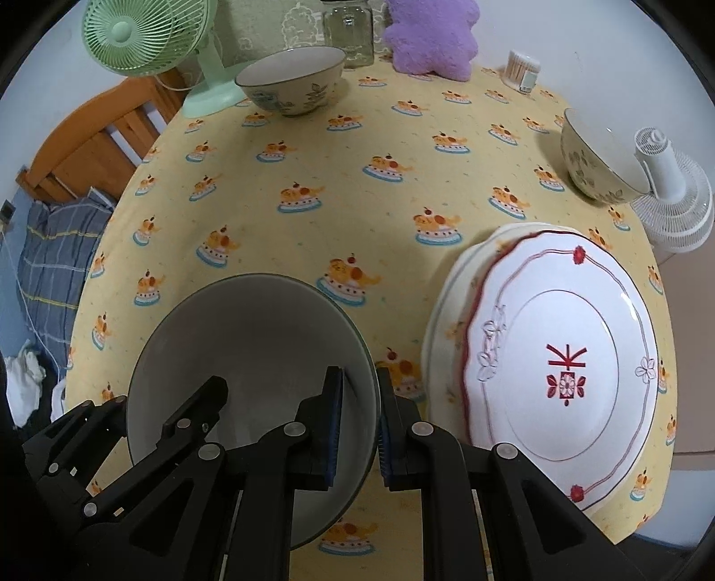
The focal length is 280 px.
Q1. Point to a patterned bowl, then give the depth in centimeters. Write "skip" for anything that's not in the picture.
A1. (291,85), 19.1 centimetres

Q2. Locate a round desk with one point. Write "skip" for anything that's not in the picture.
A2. (313,147)

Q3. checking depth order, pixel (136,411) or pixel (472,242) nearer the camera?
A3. Pixel (136,411)

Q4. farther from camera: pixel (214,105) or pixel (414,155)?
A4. Pixel (214,105)

